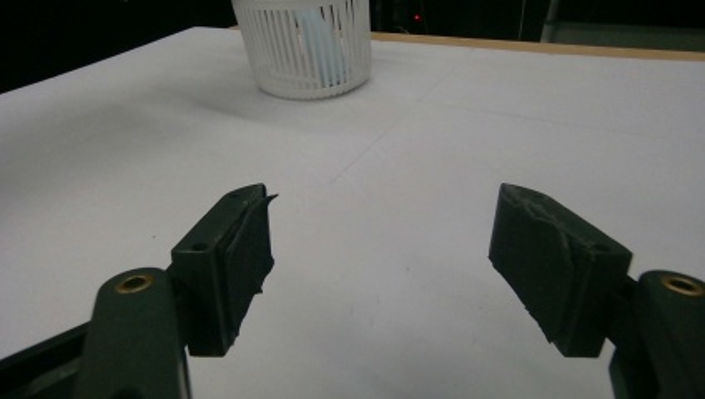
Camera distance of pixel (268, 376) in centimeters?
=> 14.3 cm
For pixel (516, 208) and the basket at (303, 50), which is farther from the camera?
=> the basket at (303, 50)
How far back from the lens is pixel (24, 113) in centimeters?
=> 39.1 cm
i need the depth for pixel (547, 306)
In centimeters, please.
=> 8.0 cm
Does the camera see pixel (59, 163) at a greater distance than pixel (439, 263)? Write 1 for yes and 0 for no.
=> 1
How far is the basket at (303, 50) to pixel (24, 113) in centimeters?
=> 33.0 cm
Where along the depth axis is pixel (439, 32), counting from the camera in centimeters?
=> 169.1 cm
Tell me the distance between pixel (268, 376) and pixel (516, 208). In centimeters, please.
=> 11.4 cm
